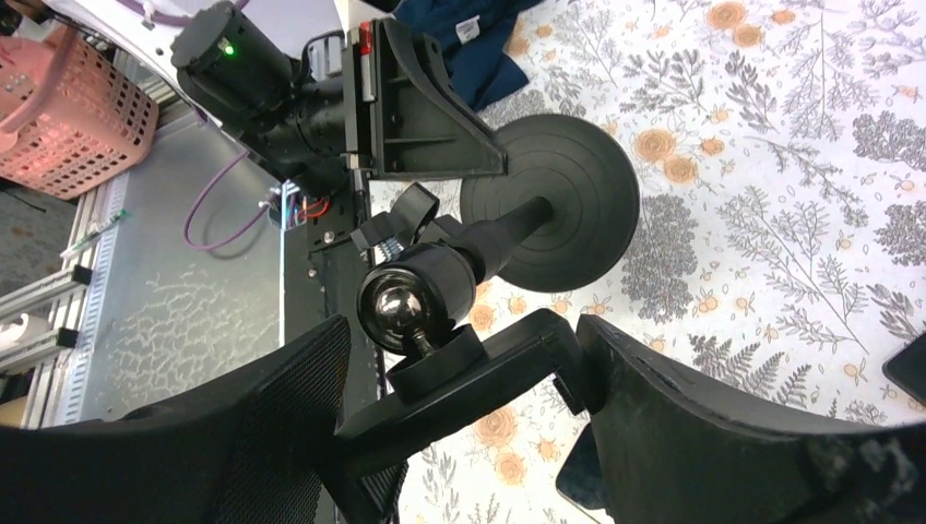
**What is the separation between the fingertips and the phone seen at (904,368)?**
Around 383 mm, I'd say.

